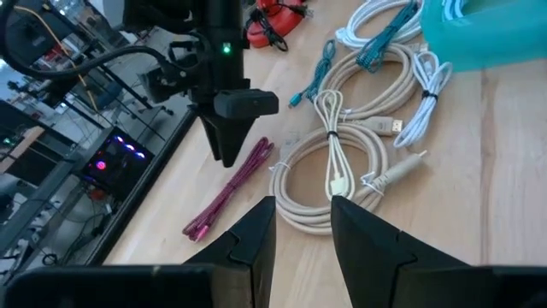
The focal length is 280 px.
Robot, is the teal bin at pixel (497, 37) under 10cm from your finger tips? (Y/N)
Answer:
N
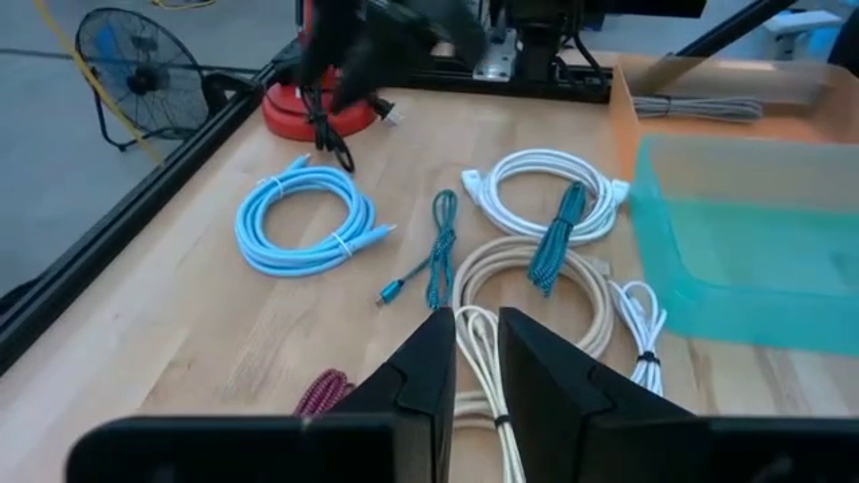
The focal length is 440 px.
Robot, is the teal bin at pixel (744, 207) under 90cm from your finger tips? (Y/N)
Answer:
Y
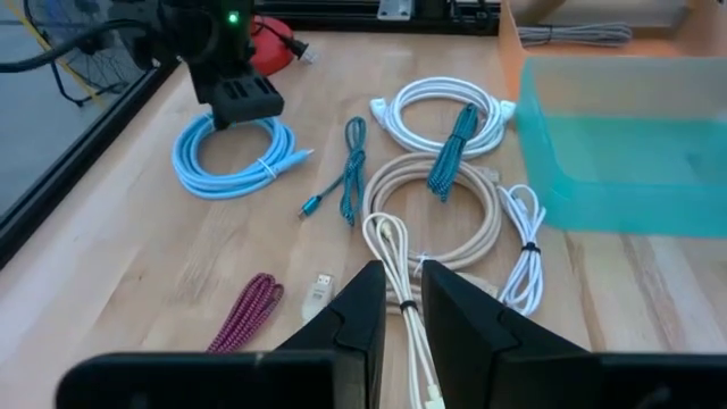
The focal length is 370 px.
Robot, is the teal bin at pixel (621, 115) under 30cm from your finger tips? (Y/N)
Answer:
N
